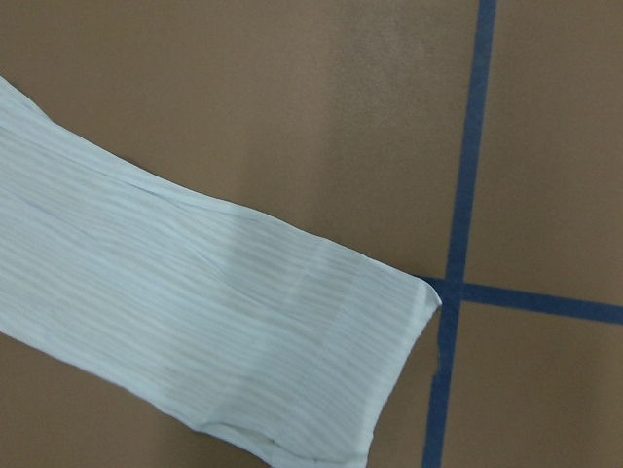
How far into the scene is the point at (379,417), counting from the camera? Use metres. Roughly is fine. 0.25
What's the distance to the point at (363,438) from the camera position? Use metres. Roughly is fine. 0.23
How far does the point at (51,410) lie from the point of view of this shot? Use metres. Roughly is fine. 0.26
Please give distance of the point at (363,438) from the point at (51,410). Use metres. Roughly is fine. 0.18
